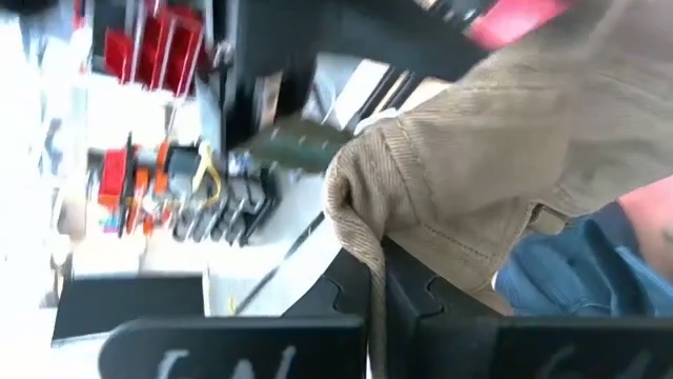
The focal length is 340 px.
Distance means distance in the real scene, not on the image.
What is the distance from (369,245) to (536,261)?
0.38 metres

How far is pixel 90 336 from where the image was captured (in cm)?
385.9

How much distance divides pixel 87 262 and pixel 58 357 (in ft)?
3.70

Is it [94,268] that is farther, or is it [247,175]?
[94,268]

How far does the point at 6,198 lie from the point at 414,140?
17.029 ft

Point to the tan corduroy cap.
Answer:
(504,200)

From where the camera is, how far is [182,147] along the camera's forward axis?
8.135ft

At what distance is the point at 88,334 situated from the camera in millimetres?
3857

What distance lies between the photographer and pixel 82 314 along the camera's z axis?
3.91m

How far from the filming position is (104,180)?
2470 mm

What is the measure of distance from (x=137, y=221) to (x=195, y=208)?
558 millimetres

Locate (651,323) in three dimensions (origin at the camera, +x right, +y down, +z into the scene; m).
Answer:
(0.032, 0.013, 0.034)

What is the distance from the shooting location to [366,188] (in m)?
0.10

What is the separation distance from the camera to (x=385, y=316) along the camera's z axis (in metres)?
0.09

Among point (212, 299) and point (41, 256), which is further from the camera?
point (212, 299)

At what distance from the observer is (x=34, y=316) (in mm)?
3726

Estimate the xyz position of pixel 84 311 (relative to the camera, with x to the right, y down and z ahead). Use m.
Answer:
(-2.977, 1.384, 3.934)

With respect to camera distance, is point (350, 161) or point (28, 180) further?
point (28, 180)
